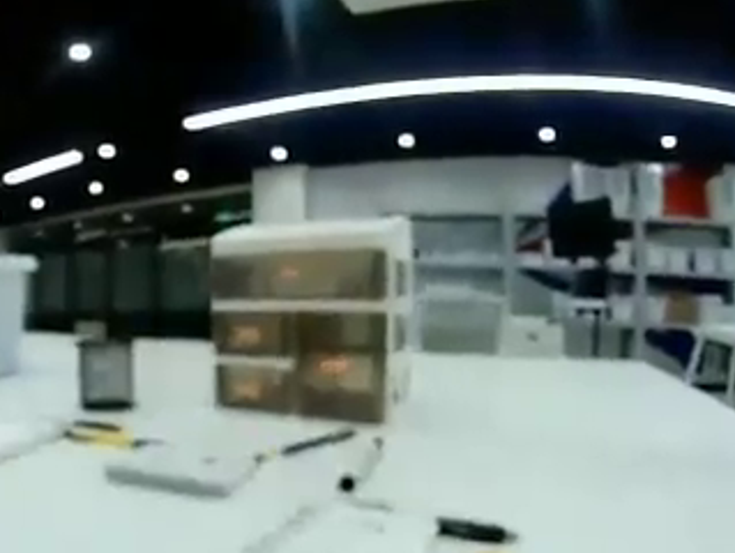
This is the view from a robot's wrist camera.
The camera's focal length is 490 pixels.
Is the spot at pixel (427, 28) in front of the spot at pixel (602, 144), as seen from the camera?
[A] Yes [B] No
A
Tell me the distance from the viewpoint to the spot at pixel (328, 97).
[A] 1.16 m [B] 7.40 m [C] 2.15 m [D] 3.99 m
D
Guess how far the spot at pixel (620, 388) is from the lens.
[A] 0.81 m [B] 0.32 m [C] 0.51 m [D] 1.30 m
A
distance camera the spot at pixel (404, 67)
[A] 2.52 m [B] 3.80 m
B
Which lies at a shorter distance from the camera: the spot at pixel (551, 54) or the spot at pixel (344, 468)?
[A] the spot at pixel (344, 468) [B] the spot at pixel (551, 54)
A
